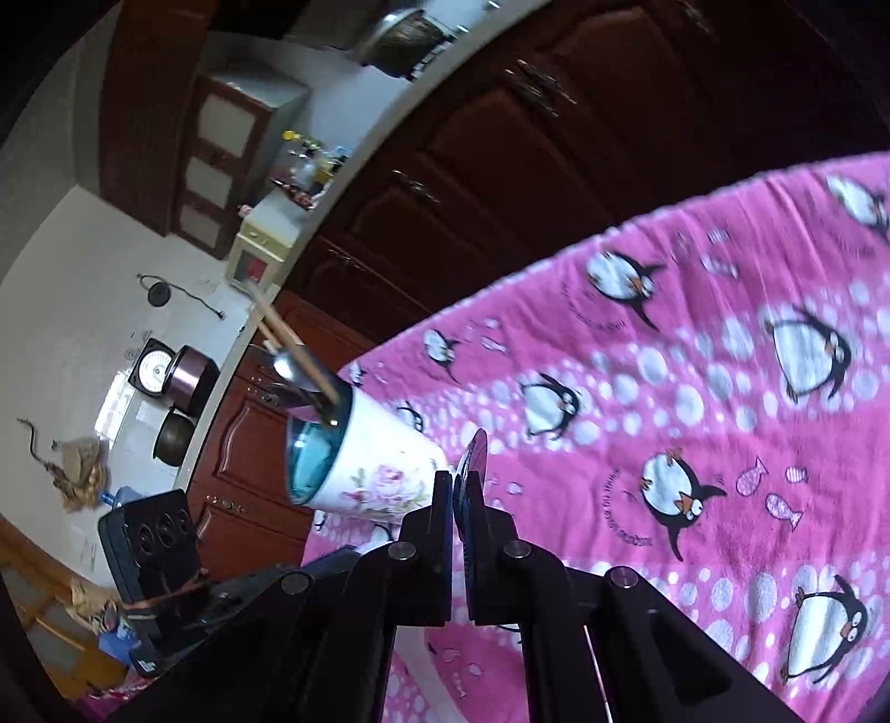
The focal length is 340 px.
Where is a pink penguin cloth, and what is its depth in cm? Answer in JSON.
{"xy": [678, 387], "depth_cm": 17.4}
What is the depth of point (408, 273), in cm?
111.1
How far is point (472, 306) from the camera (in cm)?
30.5
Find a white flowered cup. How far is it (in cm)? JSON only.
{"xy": [372, 468], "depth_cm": 26.2}
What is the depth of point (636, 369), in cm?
20.0
